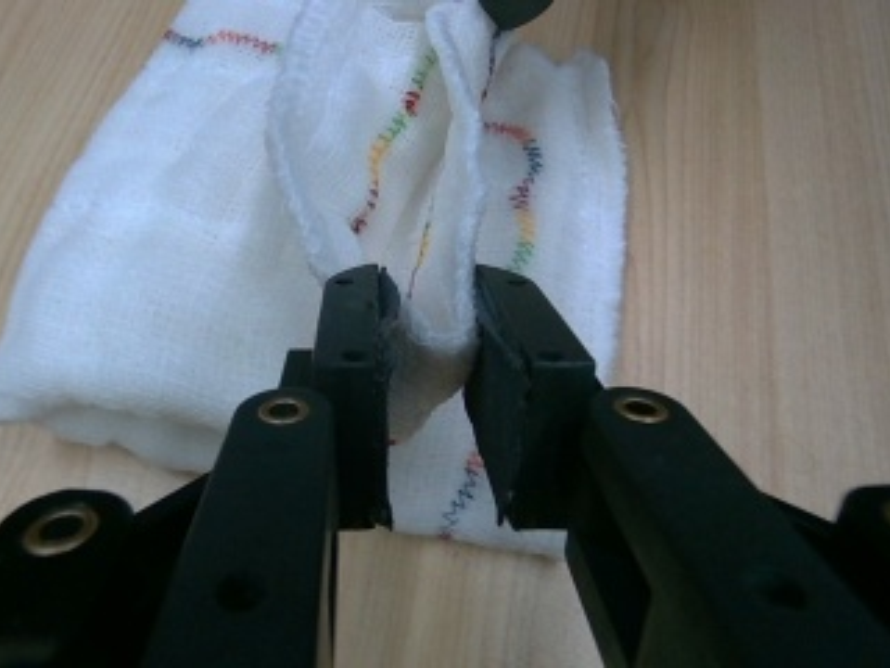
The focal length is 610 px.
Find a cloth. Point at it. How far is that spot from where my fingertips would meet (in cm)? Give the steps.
Where the fingertips would meet: at (438, 345), depth ≈ 11.2 cm
Cloth: at (332, 134), depth ≈ 11.0 cm
Ahead = object depth − fingertip depth = 11.0 − 11.2 = -0.2 cm
Right of the fingertips ≈ -1.9 cm
Down from the fingertips ≈ -3.8 cm
Straight-line distance = √(ahead² + right² + down²) = √((-0.2)² + (-1.9)² + (-3.8)²) = 4.3 cm
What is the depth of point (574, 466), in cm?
7.9
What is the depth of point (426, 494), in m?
0.138
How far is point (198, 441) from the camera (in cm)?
13.3
